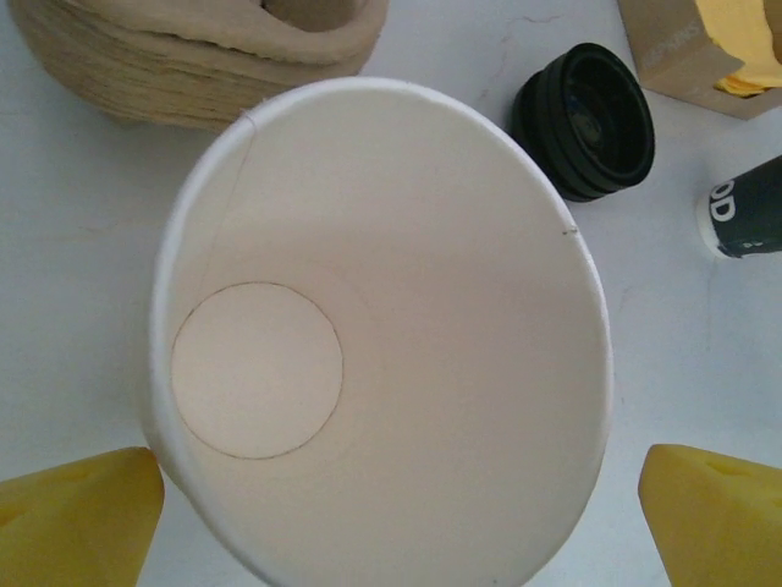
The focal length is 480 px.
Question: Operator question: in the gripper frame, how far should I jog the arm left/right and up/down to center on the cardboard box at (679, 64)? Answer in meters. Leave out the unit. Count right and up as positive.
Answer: (0.231, 0.072)

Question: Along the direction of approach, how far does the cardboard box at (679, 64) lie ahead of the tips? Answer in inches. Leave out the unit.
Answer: 14.3

